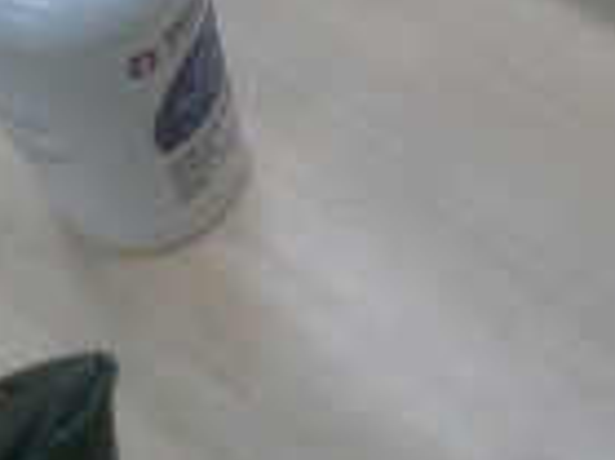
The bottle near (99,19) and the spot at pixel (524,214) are 6.8 cm apart.
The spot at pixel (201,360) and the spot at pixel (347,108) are 4.6 cm apart.
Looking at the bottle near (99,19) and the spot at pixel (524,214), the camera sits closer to the bottle near (99,19).
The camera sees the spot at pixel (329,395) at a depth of 13.3 cm.
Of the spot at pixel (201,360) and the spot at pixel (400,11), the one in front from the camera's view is the spot at pixel (201,360).
